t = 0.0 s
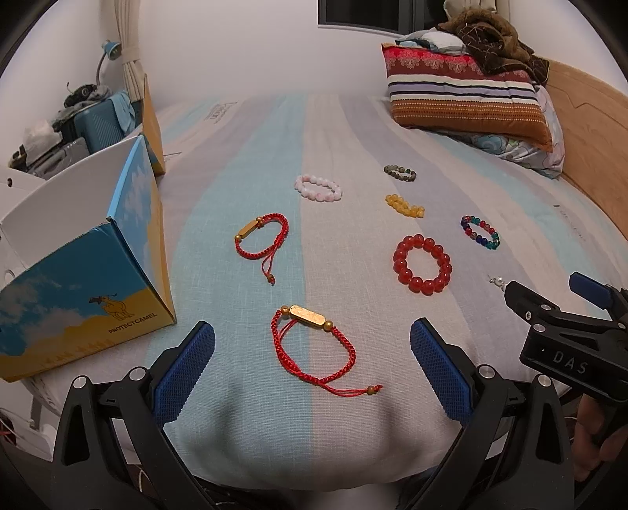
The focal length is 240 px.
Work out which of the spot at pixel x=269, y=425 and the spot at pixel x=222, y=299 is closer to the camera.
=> The spot at pixel x=269, y=425
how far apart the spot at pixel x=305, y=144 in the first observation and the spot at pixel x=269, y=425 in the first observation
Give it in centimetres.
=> ~55.2 cm
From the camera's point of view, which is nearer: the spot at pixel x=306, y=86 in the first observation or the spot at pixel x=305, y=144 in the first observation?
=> The spot at pixel x=305, y=144 in the first observation
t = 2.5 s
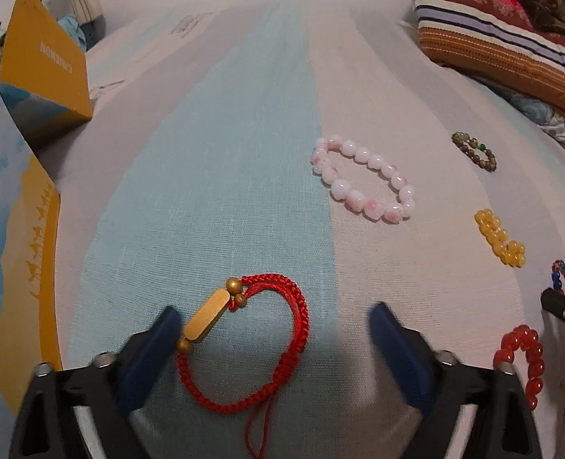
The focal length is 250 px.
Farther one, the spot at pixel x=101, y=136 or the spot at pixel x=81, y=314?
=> The spot at pixel x=101, y=136
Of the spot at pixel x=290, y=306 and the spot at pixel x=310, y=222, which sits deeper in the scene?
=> The spot at pixel x=310, y=222
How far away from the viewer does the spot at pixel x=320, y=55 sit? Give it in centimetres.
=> ~36.3 cm
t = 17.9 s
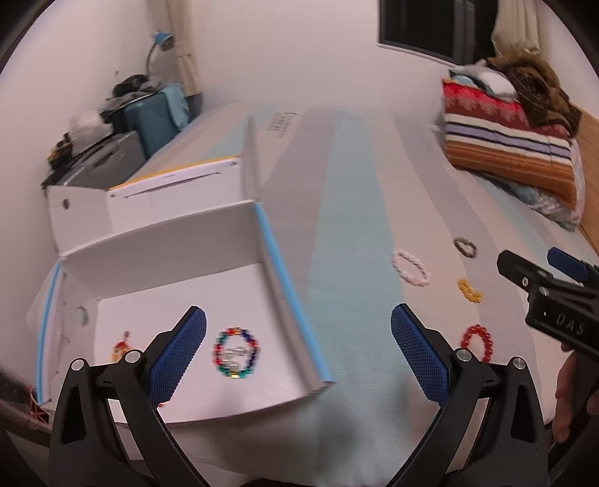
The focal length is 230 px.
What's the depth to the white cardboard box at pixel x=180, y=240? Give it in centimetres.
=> ~28.6 cm
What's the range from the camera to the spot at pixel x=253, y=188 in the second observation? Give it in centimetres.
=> ~15.5 cm
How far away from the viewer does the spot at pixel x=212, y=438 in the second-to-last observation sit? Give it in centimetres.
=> ~7.8 cm
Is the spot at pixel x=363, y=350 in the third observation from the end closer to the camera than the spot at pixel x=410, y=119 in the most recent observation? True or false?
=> True
